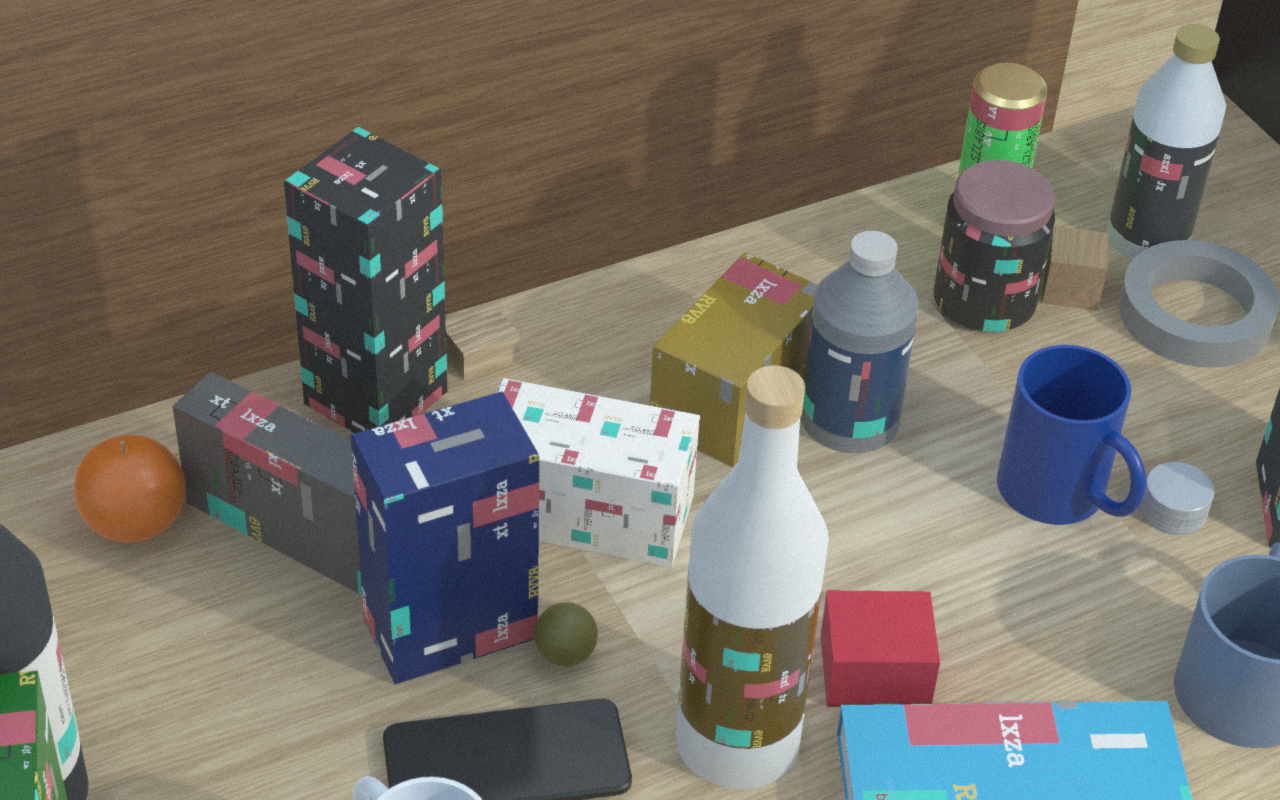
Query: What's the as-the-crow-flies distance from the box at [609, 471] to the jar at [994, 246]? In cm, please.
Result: about 34 cm
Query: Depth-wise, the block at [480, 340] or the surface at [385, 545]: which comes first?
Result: the surface at [385, 545]
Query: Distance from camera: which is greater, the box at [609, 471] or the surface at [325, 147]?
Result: the surface at [325, 147]
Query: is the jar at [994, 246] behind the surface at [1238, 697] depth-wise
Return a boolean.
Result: true
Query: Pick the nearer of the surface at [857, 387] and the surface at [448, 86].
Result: the surface at [857, 387]
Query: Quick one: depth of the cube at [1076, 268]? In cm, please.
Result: about 169 cm
